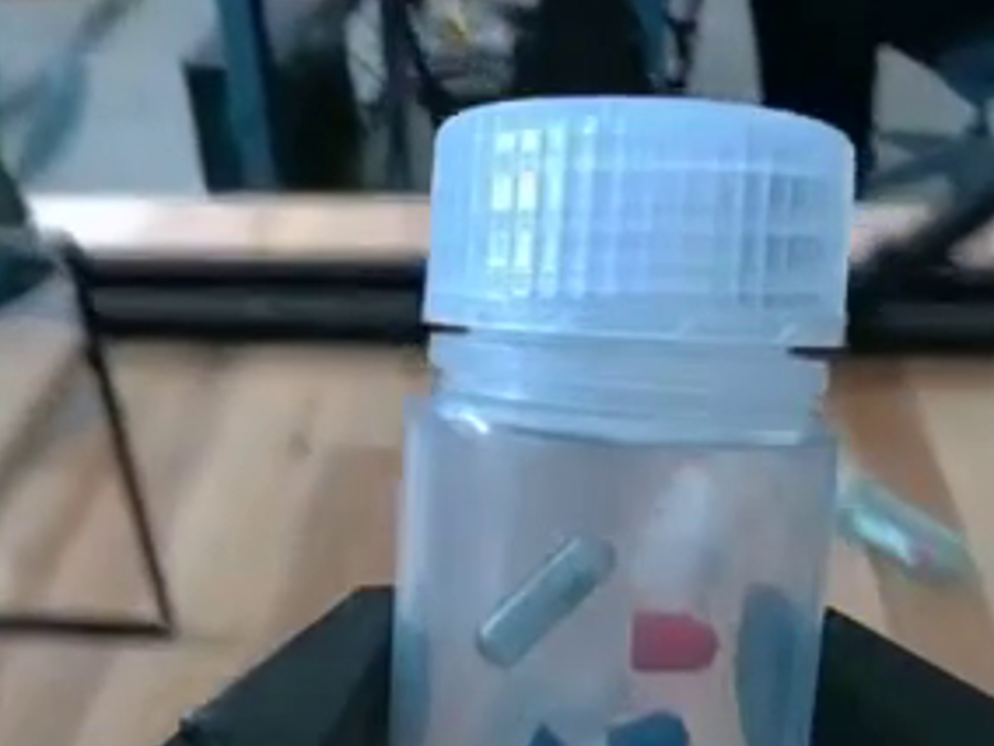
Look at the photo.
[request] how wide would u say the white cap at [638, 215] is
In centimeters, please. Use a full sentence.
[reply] In reality, the white cap at [638, 215] is 1.7 centimeters wide.
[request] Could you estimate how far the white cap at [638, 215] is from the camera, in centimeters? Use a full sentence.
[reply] The camera sees the white cap at [638, 215] at a depth of 8.1 centimeters.
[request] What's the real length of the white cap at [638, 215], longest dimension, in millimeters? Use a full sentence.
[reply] The true length of the white cap at [638, 215], not its pixel size, is 32 millimeters.
